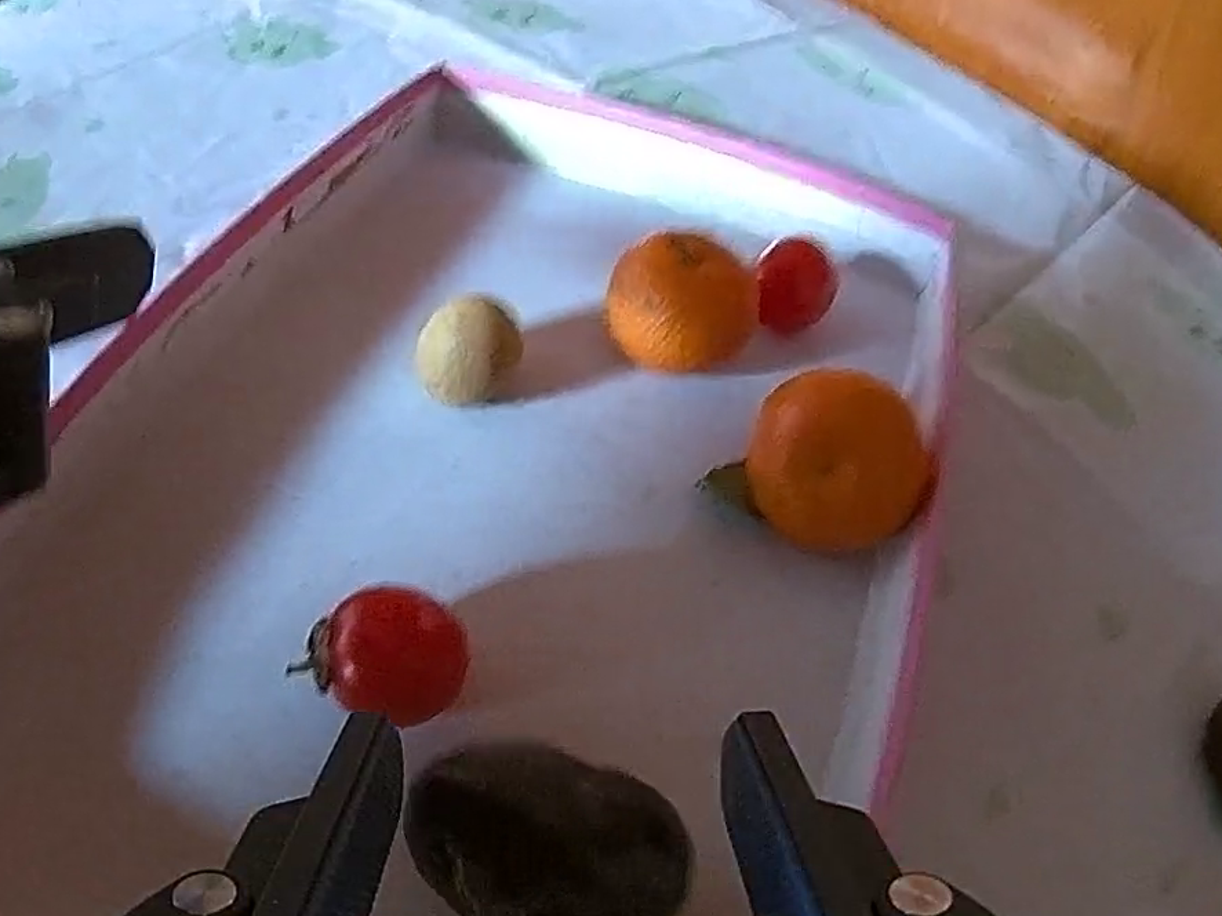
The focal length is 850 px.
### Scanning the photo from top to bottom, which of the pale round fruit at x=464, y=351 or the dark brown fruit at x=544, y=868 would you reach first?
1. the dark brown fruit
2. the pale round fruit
2. the pale round fruit

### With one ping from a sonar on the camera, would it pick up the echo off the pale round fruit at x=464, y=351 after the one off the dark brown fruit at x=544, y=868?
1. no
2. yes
2. yes

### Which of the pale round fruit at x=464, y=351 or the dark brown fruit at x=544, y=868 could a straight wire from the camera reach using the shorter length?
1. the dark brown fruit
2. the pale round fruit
1. the dark brown fruit

